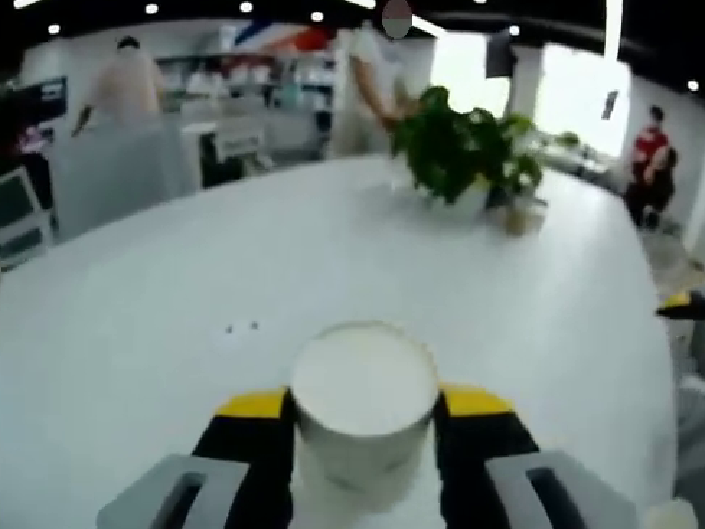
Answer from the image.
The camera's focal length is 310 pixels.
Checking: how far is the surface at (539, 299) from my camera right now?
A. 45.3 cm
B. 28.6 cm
A
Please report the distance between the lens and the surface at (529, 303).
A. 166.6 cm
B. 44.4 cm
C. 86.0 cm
B
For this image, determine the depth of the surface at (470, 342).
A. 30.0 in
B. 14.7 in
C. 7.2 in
B
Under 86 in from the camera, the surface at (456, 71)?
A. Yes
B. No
B
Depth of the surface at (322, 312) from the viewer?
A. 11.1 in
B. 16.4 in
B
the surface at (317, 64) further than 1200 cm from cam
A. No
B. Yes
A
